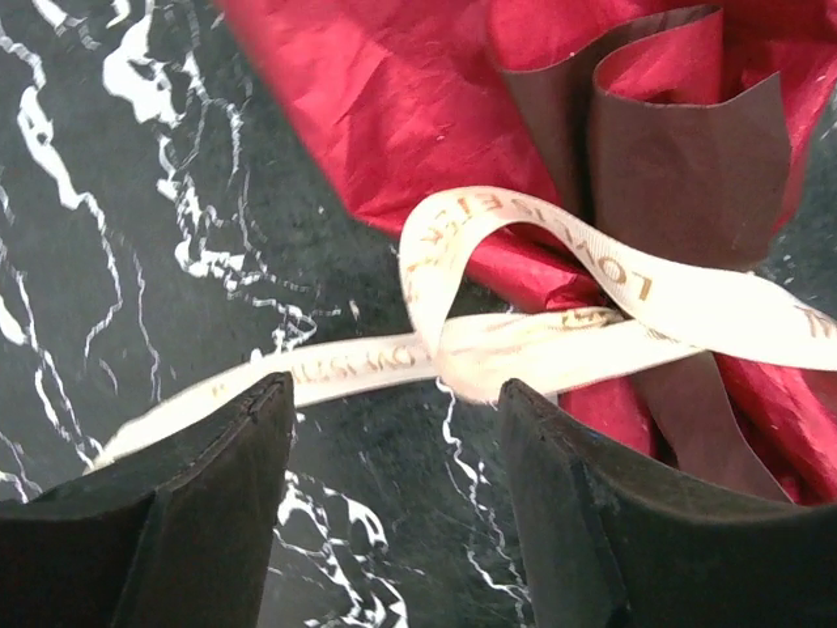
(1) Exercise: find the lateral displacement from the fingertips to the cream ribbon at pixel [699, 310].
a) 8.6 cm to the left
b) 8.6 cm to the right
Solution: b)
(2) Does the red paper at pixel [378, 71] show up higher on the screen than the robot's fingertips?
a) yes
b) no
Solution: a)
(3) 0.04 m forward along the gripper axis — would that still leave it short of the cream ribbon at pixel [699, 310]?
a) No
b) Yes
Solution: a)
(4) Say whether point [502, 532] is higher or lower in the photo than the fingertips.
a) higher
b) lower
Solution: b)
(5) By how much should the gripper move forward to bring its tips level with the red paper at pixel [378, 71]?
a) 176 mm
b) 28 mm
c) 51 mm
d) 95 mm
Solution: d)
